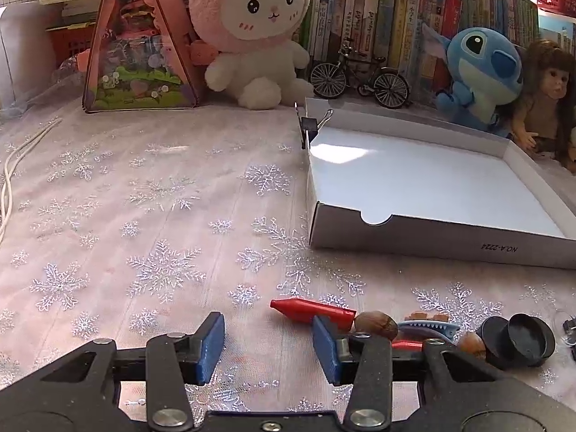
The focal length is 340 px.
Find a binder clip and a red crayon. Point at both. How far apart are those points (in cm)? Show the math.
Binder clip: pixel (309, 126), depth ≈ 30.1 cm
Red crayon: pixel (299, 309), depth ≈ 17.2 cm
Gap across the image ≈ 14.3 cm
Depth gap = 30.1 - 17.2 = 12.9 cm
Distance = sqrt(gap across the image^2 + depth gap^2) = sqrt(14.3^2 + 12.9^2) = 19.3 cm
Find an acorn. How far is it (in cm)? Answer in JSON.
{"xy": [371, 321], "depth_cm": 16.5}
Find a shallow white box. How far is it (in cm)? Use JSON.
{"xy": [397, 183], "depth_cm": 29.9}
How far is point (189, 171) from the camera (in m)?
0.290
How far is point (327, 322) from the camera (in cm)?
13.2
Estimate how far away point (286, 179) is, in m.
0.288
